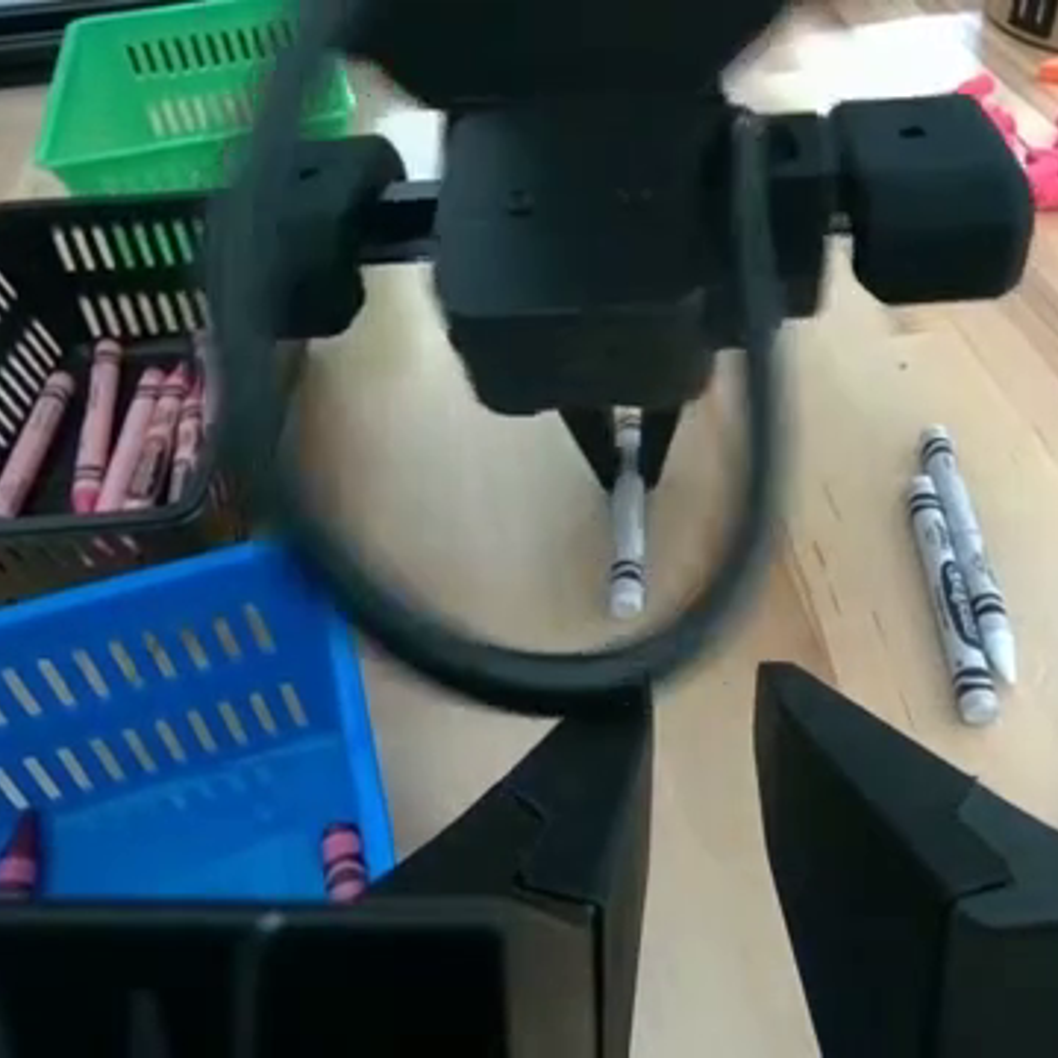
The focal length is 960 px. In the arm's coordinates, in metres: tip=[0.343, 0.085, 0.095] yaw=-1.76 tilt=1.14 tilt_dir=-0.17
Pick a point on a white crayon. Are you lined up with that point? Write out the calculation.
White crayon: at (977, 706)
Where the gripper would land if lowered straight down: (705, 1017)
Offset right in the image ≈ 0.070 m
Offset up in the image ≈ 0.067 m
Image right, in the arm's axes = (cos(yaw), sin(yaw)) = (cos(-1.76), sin(-1.76)) = (-0.188, -0.982)
Image up, in the arm's axes = (-sin(yaw), cos(yaw)) = (0.982, -0.188)
Move = offset right × image right + offset up × image up = 0.070 × (-0.188, -0.982) + 0.067 × (0.982, -0.188) = (0.053, -0.081) m
Target = tip + move = (0.343, 0.085) + (0.053, -0.081) = (0.396, 0.004) m
Length of the move = √(0.053² + (-0.081)²) = 0.097 m
Lined up (within 0.02 m)? 0.097 ≥ 0.02, so no
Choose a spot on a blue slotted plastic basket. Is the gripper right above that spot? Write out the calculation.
Blue slotted plastic basket: at (142, 703)
Where the gripper would land if lowered straight down: (705, 1017)
Offset right in the image ≈ -0.120 m
Offset up in the image ≈ 0.056 m
Image right, in the arm's axes = (cos(yaw), sin(yaw)) = (cos(-1.76), sin(-1.76)) = (-0.188, -0.982)
Image up, in the arm's axes = (-sin(yaw), cos(yaw)) = (0.982, -0.188)
Move = offset right × image right + offset up × image up = -0.120 × (-0.188, -0.982) + 0.056 × (0.982, -0.188) = (0.078, 0.107) m
Target = tip + move = (0.343, 0.085) + (0.078, 0.107) = (0.421, 0.192) m
Length of the move = √(0.078² + 0.107²) = 0.132 m
Lined up (within 0.02 m)? 0.132 ≥ 0.02, so no
